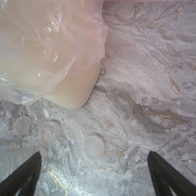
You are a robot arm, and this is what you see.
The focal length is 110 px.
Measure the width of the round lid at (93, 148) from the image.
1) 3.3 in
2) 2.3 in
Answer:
2
